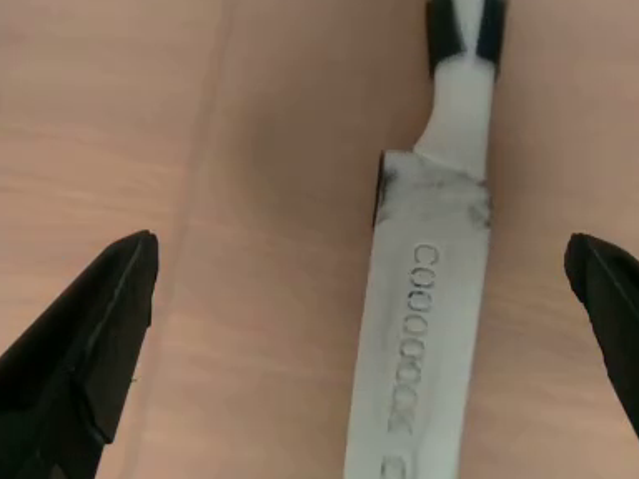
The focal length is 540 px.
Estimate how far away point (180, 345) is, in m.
0.231
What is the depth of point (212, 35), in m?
0.258
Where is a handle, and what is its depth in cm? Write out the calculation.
Pixel: (481, 22)
Edges: (431, 66), (496, 72)
Size in pixels = sqrt((496 - 431)^2 + (72 - 66)^2) = 65 px
Real size ≈ 2.7 cm
Depth = focal length * real size / size in pixels = 540 * 2.7 / 65 = 22.4 cm
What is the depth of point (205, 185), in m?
0.244
